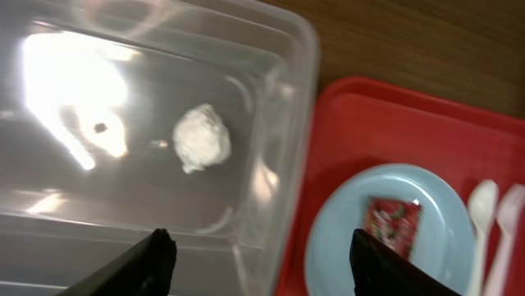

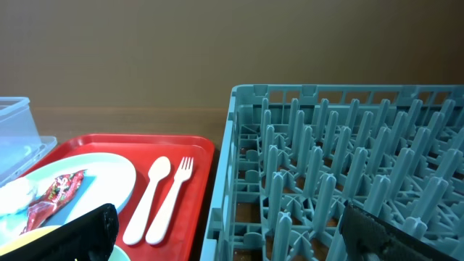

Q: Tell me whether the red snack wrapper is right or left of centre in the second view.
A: Left.
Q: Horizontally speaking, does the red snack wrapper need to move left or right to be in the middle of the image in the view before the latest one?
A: Left.
